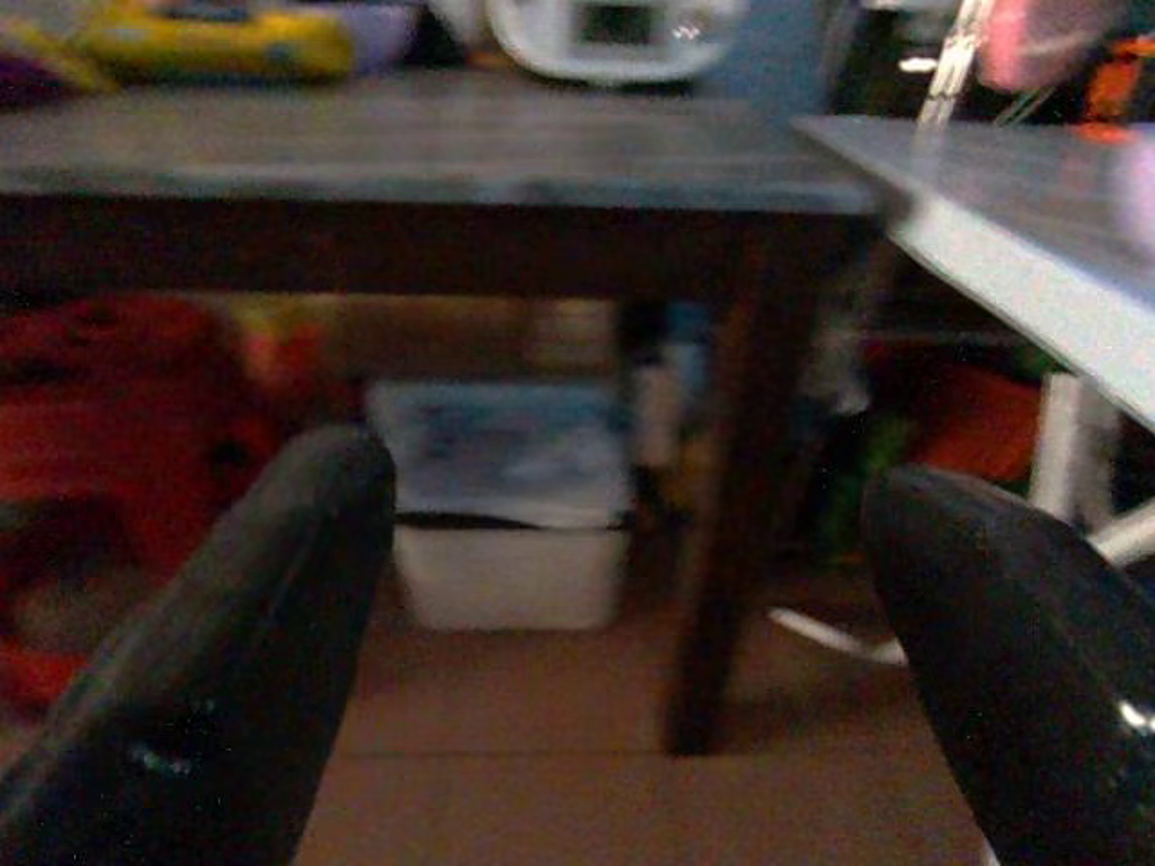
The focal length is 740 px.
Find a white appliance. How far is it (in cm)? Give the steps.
Pixel: (607, 44)
Edge pixels: (500, 43), (731, 43)
Size in pixels = 731 - 500 = 231 px
Physical size ~ 25.1 cm
Distance from the camera = focal length * physical size / size in pixels = 740 * 25.1 / 231 = 80.4 cm
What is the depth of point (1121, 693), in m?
0.060
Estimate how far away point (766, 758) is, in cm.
90.0
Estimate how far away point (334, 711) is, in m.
0.078
